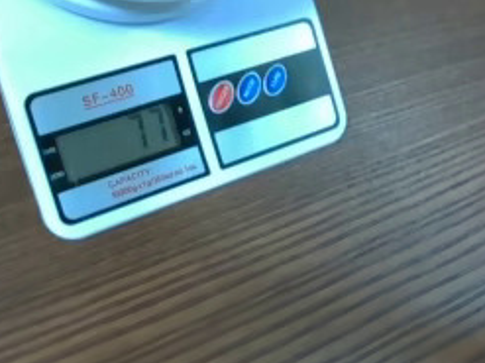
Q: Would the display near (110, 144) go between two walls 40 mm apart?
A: yes
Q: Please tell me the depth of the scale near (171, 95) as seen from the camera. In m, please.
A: Depth: 0.279 m.
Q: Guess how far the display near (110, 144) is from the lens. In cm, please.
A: 26.9 cm.
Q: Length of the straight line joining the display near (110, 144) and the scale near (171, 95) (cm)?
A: Just about 3.4 cm.
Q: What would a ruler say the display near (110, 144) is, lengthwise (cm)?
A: I make the display near (110, 144) about 5.1 cm.
